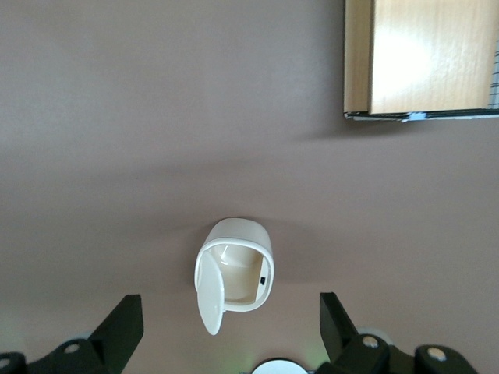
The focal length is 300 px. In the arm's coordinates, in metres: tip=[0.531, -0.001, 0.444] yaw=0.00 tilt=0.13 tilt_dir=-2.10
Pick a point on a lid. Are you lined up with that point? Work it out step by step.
Lid: pixel (210, 288)
Where the gripper would land: (263, 160)
Offset right in the picture ≈ -0.081 m
Offset up in the picture ≈ -0.177 m
Picture right, in the arm's axes = (cos(yaw), sin(yaw)) = (cos(0.00), sin(0.00)) = (1.000, 0.000)
Picture up, in the arm's axes = (-sin(yaw), cos(yaw)) = (0.000, 1.000)
Move = offset right × picture right + offset up × picture up = -0.081 × (1.000, 0.000) + (-0.177) × (0.000, 1.000) = (-0.081, -0.177) m
New position = tip + move = (0.531, -0.001) + (-0.081, -0.177) = (0.450, -0.178) m
Length of the move = √((-0.081)² + (-0.177)²) = 0.195 m
Lined up (within 0.02 m)? 0.195 ≥ 0.02, so no
